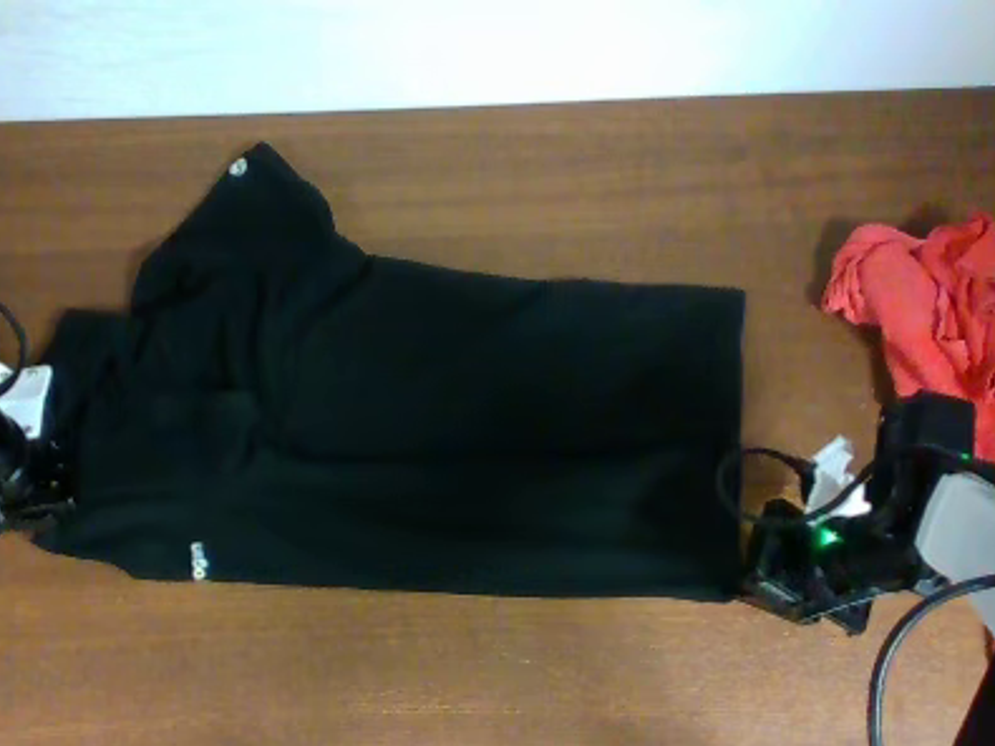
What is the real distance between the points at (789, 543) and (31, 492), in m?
0.549
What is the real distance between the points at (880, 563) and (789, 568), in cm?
7.8
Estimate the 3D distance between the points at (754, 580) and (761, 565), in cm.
1.5
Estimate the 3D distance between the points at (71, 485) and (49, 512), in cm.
3.3
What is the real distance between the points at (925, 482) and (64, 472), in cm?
57.5
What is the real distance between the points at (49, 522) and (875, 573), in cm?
58.0
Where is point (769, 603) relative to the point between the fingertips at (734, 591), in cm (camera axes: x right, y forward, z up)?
0.1, -8.0, 0.0
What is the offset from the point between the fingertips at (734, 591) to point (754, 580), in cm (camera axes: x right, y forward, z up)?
-1.6, -9.9, 1.9
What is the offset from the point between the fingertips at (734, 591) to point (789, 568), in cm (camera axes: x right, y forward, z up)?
0.9, -9.9, 2.8
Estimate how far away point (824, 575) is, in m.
0.802
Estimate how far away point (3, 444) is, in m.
0.775
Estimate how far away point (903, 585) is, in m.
0.757
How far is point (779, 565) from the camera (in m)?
0.824
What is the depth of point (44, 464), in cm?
84.1
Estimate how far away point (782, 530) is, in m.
0.833
